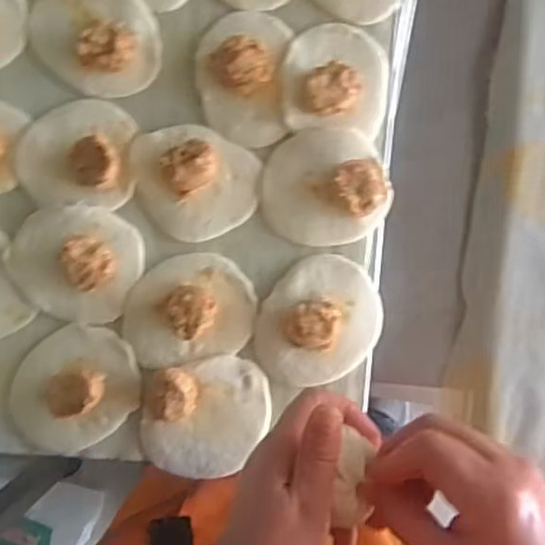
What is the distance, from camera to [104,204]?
539 millimetres

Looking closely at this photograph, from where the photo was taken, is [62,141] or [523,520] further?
[62,141]

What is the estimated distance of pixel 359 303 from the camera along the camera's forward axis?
540 millimetres

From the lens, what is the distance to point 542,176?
0.60 meters

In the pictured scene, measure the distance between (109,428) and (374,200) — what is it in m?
0.27

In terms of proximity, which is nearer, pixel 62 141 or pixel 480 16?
pixel 62 141

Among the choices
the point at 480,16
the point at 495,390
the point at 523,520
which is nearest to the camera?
the point at 523,520

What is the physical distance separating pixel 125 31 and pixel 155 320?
231 millimetres

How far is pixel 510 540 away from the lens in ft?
1.07

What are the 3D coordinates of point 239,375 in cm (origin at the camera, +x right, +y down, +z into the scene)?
(-2.6, 8.1, 53.6)

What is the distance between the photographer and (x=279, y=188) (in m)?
0.54

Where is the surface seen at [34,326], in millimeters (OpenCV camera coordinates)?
(-188, 42, 533)

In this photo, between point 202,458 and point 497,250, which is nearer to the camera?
point 202,458

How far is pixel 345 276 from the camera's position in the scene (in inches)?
21.20

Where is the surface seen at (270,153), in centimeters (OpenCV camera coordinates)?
(-0.2, -9.5, 54.5)

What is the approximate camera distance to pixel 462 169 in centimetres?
63.8

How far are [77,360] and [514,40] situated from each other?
46.5 cm

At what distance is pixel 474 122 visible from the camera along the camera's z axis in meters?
0.63

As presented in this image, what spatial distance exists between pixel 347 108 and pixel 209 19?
13.8cm

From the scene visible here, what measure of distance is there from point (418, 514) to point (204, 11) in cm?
41.1

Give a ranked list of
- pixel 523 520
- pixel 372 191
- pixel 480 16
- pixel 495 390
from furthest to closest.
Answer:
1. pixel 480 16
2. pixel 495 390
3. pixel 372 191
4. pixel 523 520

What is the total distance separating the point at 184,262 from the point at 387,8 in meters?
0.26

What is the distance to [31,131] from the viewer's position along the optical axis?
0.53 metres
